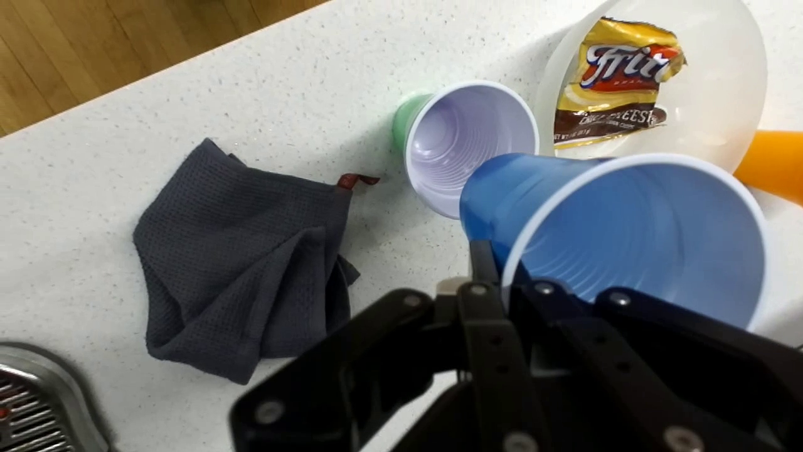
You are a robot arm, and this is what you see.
Estimate how far the packet at (631,58) lies from the dark grey cloth at (238,233) in the physical scene. Give it in centimeters.
=> 35.3 centimetres
Can I get the width of the dark grey cloth, in centimeters?
=> 18.5 centimetres
How far does the camera sit from the packet, in centimeters?
=> 37.3 centimetres
